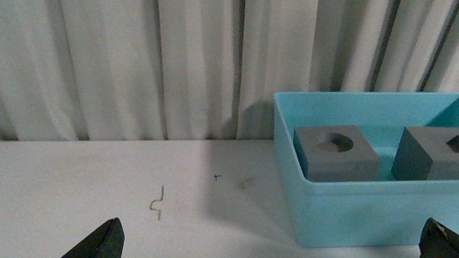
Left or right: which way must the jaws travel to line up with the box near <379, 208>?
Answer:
right
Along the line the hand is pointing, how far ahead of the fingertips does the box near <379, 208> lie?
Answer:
Around 234 mm forward.
